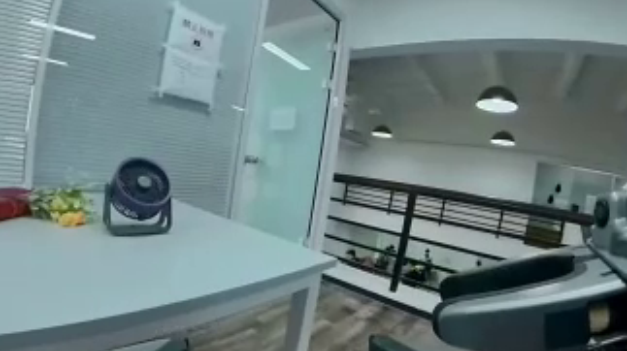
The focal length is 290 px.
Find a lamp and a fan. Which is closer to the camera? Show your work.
Lamp: pixel (497, 99), depth ≈ 295.3 cm
Fan: pixel (138, 189), depth ≈ 69.2 cm
Comparison: 69.2 < 295.3
Closer: fan
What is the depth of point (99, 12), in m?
1.03
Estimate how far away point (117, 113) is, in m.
1.20
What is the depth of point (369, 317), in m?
2.11
